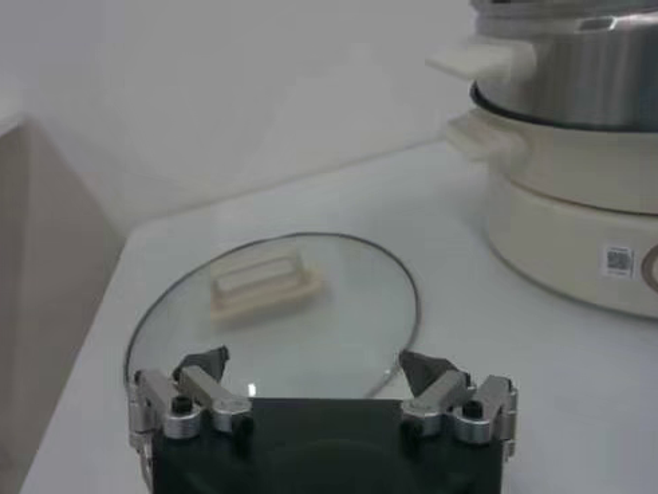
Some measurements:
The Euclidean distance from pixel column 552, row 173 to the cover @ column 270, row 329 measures 26.6 centimeters.
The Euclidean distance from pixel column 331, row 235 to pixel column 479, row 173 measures 21.1 centimeters.
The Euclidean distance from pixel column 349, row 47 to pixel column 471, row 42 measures 31.5 centimeters.
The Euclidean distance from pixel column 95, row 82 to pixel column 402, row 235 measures 45.9 centimeters.
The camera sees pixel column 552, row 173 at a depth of 32.4 centimeters.
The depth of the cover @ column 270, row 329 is 41.2 centimeters.
